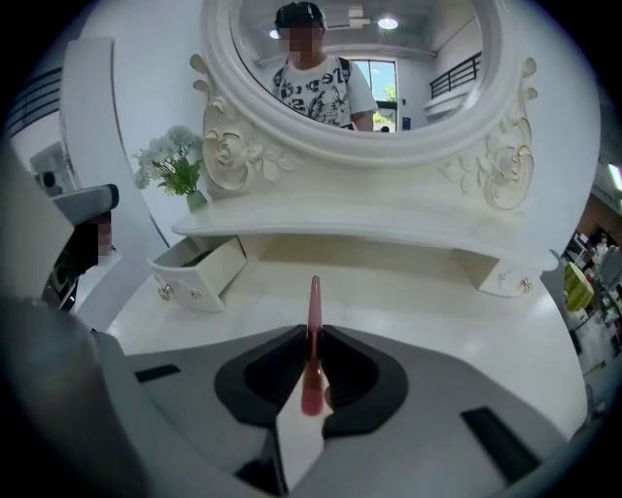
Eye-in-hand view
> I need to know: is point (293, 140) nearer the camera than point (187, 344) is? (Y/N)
N.
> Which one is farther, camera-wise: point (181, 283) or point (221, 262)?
Point (221, 262).
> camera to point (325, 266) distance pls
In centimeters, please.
About 24.0 centimeters.
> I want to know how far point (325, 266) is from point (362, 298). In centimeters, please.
About 8.0 centimeters.
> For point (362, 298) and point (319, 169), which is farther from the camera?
Point (319, 169).
